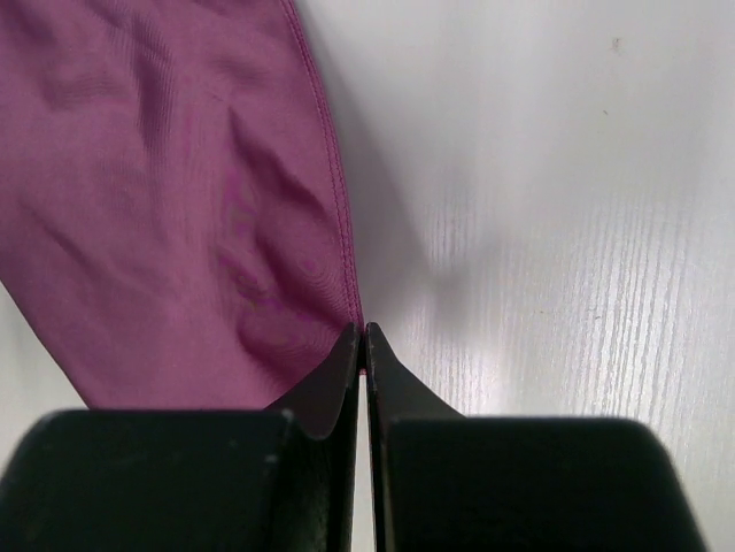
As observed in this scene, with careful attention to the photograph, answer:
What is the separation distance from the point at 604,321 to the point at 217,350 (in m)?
0.202

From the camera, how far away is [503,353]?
22.1 centimetres

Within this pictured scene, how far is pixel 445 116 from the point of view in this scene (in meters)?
0.216

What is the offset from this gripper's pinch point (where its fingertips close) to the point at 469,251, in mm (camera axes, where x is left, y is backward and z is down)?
(-52, -71, -30)

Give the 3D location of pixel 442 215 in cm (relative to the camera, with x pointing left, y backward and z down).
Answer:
(-3.6, -22.2, -2.9)

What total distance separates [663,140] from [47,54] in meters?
0.329

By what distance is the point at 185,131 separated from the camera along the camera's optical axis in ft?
0.797

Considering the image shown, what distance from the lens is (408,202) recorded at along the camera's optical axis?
0.743 feet

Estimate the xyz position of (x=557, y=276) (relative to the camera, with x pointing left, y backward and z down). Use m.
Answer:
(-0.088, -0.209, 0.001)

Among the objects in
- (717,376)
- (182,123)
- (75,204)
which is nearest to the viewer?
(717,376)

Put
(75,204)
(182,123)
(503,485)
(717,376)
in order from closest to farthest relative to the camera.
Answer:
(503,485)
(717,376)
(182,123)
(75,204)

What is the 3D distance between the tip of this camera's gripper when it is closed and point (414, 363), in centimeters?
9.5

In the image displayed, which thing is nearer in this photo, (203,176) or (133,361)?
(203,176)

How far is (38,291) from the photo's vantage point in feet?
0.915

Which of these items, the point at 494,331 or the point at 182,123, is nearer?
the point at 494,331

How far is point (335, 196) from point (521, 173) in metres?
0.087

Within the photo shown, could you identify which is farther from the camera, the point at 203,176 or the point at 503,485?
the point at 203,176

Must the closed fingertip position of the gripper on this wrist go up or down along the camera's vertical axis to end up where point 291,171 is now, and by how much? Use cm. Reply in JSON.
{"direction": "up", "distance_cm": 6.9}

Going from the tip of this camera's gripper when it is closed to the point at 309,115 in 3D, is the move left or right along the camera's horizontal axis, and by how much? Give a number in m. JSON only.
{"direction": "left", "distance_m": 0.026}

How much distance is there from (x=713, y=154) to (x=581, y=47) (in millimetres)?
71

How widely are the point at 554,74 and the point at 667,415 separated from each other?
0.532ft

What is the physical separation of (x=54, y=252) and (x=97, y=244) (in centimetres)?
3.2

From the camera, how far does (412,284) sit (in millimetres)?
231

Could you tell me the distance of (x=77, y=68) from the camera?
0.846 ft

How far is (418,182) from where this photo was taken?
224 mm

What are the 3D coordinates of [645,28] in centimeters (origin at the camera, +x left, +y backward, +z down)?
(-11.6, -18.7, -10.4)

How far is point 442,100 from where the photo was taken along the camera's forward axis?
215 mm
